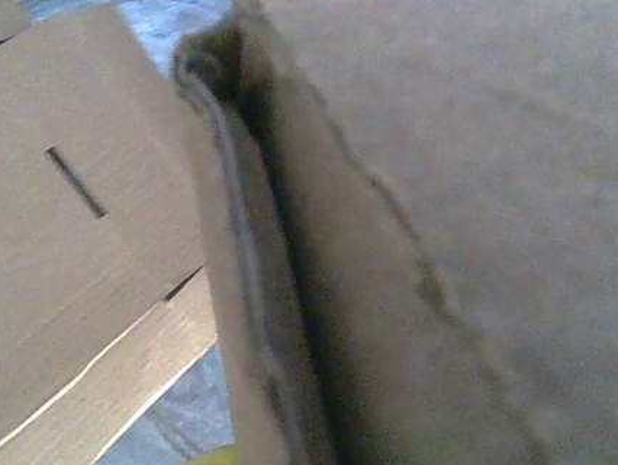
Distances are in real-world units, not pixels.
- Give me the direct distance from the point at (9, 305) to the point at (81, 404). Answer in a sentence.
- They're about 5.6 centimetres apart.
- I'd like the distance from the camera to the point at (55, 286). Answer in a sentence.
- I'd estimate 24.9 centimetres.
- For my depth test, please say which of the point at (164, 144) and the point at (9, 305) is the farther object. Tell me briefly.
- The point at (164, 144), I'd say.
